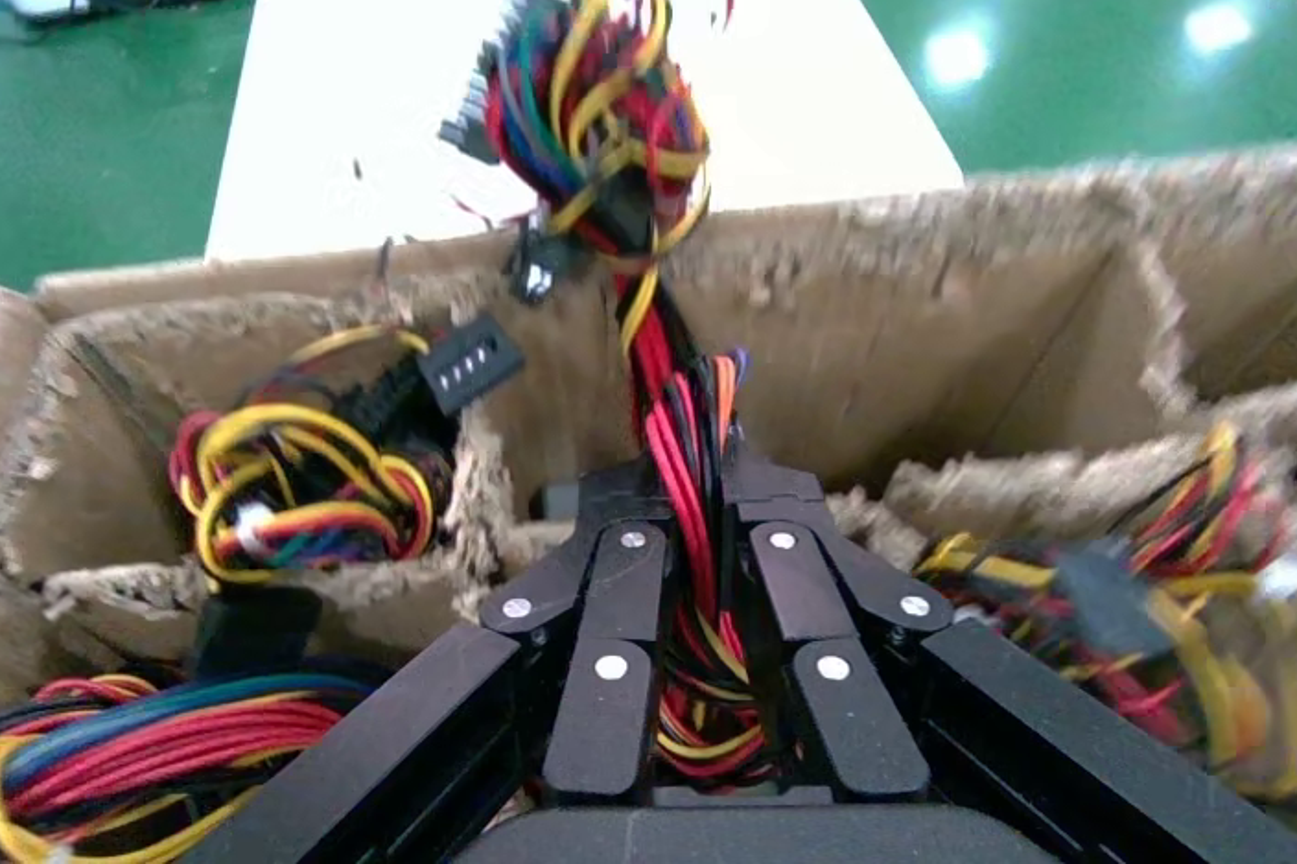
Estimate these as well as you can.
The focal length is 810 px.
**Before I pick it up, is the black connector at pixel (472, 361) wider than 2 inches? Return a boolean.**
False

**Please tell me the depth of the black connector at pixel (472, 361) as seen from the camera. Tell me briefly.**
About 8 inches.

